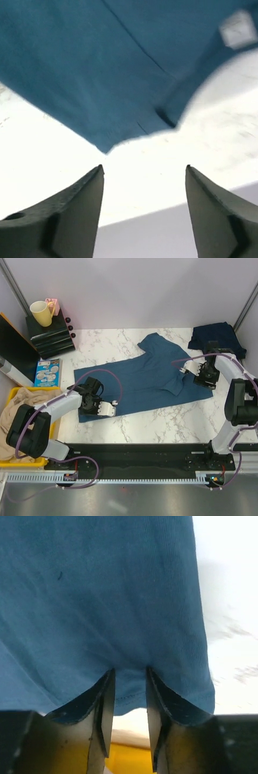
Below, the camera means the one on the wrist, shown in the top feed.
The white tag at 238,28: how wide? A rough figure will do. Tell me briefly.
Edge to edge, the white tag at 238,28 spans 20 mm.
